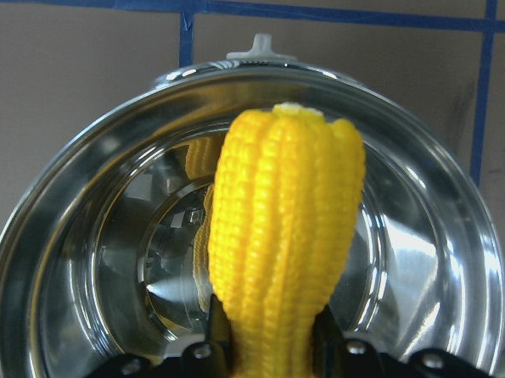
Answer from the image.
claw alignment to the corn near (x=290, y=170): right by 1 cm, up by 6 cm
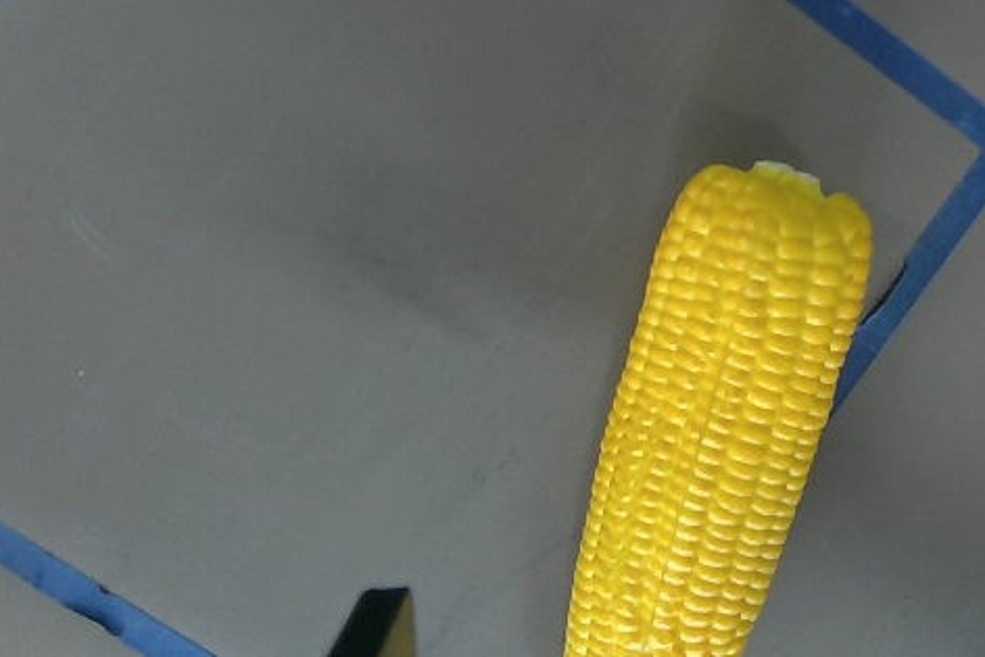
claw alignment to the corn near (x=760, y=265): right by 2 cm, up by 5 cm
